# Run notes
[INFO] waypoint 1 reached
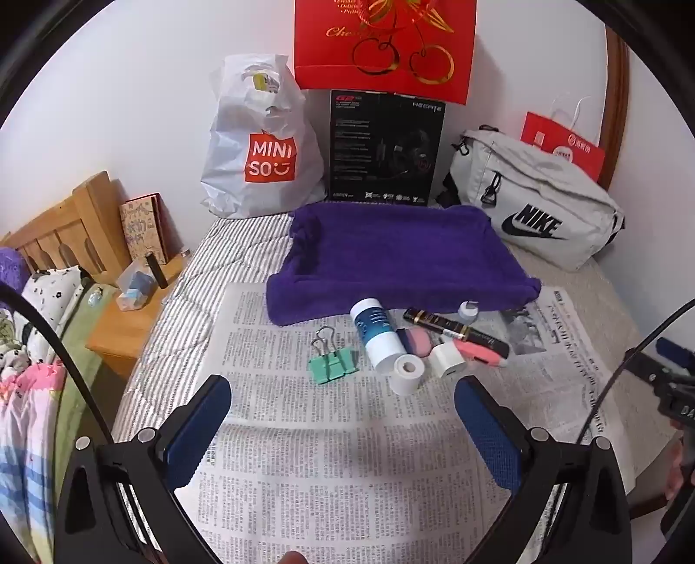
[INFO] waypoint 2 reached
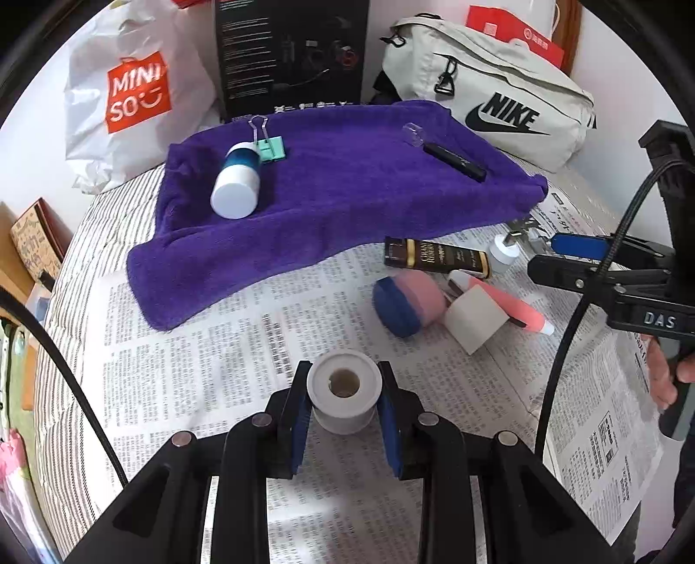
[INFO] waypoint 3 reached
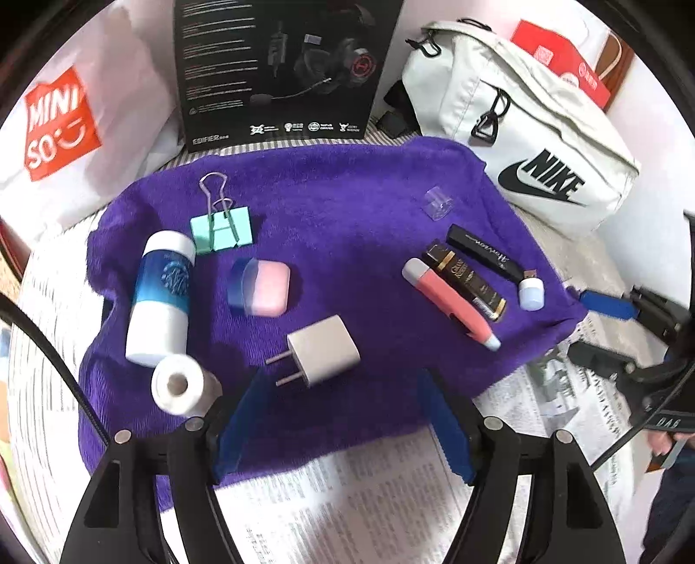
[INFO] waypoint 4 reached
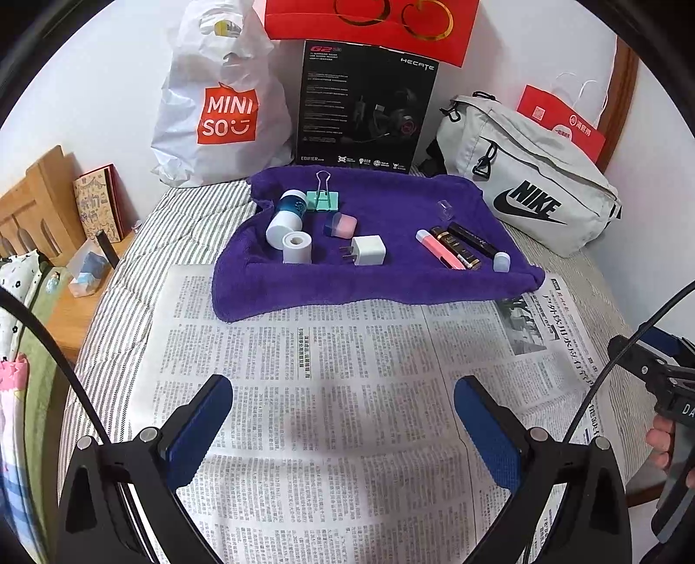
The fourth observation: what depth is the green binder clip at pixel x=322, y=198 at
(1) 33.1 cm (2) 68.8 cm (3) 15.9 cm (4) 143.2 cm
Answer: (1) 33.1 cm
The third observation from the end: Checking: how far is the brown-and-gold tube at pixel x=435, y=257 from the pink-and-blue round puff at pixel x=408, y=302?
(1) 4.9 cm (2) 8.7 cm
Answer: (1) 4.9 cm
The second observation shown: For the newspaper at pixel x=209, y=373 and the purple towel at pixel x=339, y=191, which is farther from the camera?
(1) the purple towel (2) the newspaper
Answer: (1) the purple towel
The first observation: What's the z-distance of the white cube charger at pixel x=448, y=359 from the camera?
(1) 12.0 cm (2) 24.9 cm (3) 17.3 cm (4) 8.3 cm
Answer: (2) 24.9 cm
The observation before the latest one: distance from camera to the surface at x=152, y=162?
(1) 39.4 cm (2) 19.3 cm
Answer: (2) 19.3 cm
